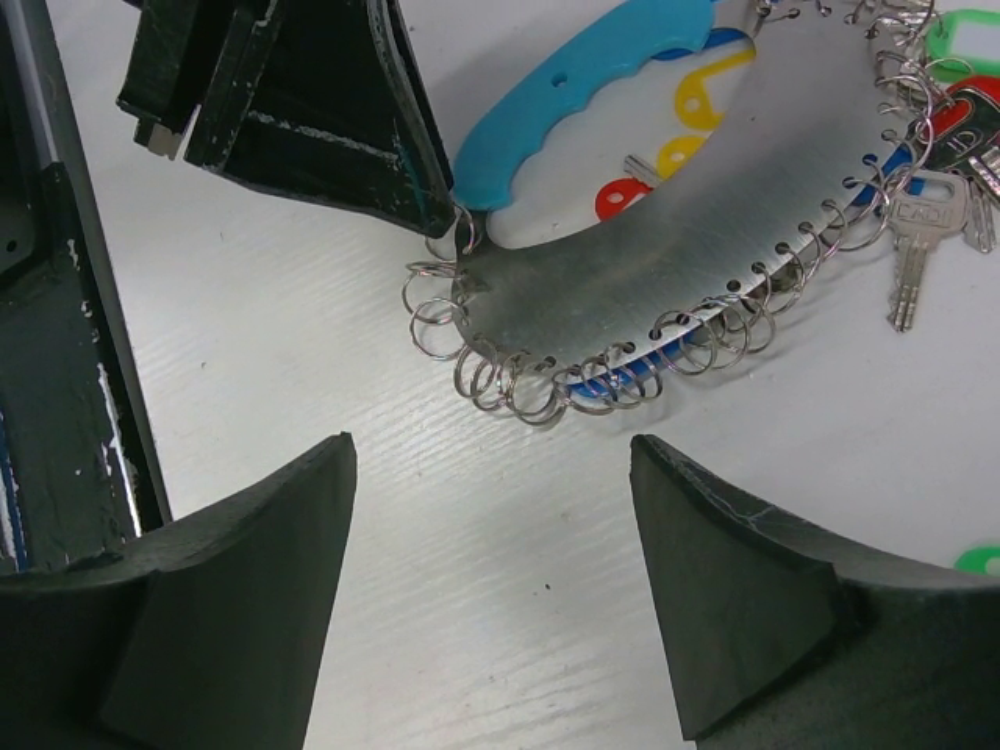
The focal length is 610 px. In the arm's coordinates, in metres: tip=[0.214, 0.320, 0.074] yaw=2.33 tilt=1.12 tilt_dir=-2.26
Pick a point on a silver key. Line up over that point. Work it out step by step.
Silver key: at (636, 167)
Where the gripper would land: (541, 464)
Offset right in the image ≈ 0.038 m
Offset up in the image ≈ 0.106 m
Image right, in the arm's axes = (cos(yaw), sin(yaw)) = (cos(2.33), sin(2.33)) = (-0.688, 0.725)
Image up, in the arm's axes = (-sin(yaw), cos(yaw)) = (-0.725, -0.688)
Move = offset right * image right + offset up * image up = 0.038 * (-0.688, 0.725) + 0.106 * (-0.725, -0.688) = (-0.103, -0.045) m
Target = tip + move = (0.214, 0.320) + (-0.103, -0.045) = (0.111, 0.275) m
Distance to move = sqrt((-0.103)^2 + (-0.045)^2) = 0.112 m
Lined up before the move (within 0.02 m)? 0.112 >= 0.02, so no
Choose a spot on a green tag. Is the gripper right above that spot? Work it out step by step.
Green tag: at (963, 42)
Where the gripper would land: (541, 464)
Offset right in the image ≈ 0.145 m
Offset up in the image ≈ 0.134 m
Image right, in the arm's axes = (cos(yaw), sin(yaw)) = (cos(2.33), sin(2.33)) = (-0.688, 0.725)
Image up, in the arm's axes = (-sin(yaw), cos(yaw)) = (-0.725, -0.688)
Move = offset right * image right + offset up * image up = 0.145 * (-0.688, 0.725) + 0.134 * (-0.725, -0.688) = (-0.197, 0.013) m
Target = tip + move = (0.214, 0.320) + (-0.197, 0.013) = (0.017, 0.333) m
Distance to move = sqrt((-0.197)^2 + 0.013^2) = 0.197 m
Lined up (within 0.02 m)? 0.197 >= 0.02, so no
